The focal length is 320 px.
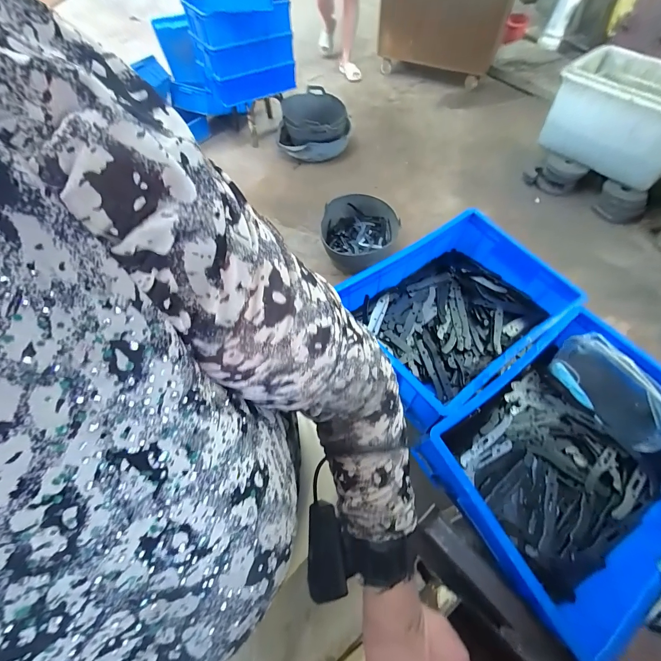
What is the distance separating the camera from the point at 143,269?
0.386ft

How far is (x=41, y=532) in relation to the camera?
12.6 centimetres

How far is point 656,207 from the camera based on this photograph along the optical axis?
5.172 ft

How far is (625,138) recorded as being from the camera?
5.079 ft

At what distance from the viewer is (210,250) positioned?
13.3cm

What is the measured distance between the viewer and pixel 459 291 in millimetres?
715

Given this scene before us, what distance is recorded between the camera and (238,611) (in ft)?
0.573

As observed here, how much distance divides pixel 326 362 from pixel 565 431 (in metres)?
0.561

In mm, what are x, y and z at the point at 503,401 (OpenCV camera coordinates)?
(319, 129, 583)

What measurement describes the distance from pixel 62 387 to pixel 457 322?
26.42 inches

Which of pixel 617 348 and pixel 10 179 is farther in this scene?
pixel 617 348

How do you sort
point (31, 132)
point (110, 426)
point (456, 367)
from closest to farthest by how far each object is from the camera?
1. point (31, 132)
2. point (110, 426)
3. point (456, 367)

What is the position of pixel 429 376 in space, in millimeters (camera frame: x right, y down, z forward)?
(196, 90, 632)

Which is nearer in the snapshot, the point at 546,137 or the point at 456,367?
the point at 456,367

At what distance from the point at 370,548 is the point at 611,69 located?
2522mm

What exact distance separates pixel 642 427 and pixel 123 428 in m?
0.743

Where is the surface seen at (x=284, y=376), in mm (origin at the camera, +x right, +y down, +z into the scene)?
(-28, 28, 198)

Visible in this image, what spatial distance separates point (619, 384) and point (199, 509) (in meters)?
0.706

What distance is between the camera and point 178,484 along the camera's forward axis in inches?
5.83

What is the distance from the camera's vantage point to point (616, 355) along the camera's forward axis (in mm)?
537

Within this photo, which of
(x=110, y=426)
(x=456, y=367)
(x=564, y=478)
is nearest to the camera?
(x=110, y=426)

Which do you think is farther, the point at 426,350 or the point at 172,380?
the point at 426,350
